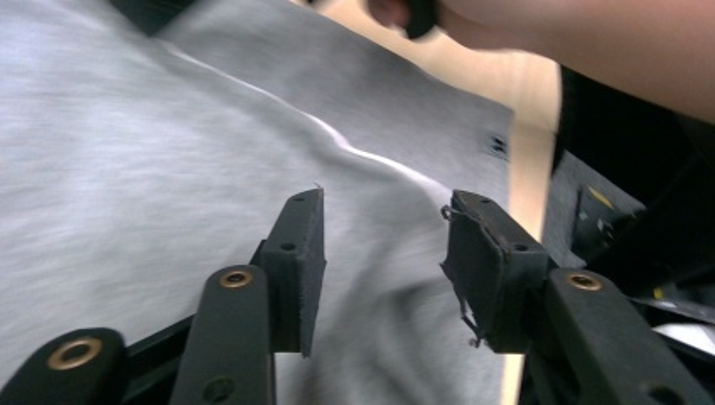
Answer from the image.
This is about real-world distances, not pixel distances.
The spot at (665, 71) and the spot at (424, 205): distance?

13.7 cm

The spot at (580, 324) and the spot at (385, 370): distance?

10.2 cm

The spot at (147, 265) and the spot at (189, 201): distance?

3.0 cm

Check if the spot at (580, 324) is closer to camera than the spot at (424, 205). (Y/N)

Y

